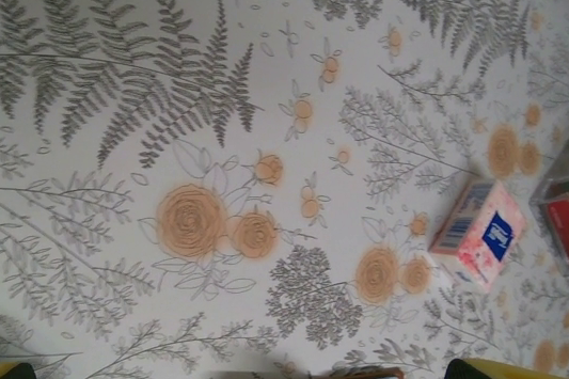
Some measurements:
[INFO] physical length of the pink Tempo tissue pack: 0.077 m
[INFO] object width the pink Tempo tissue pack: 0.053 m
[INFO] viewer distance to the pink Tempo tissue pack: 0.304 m
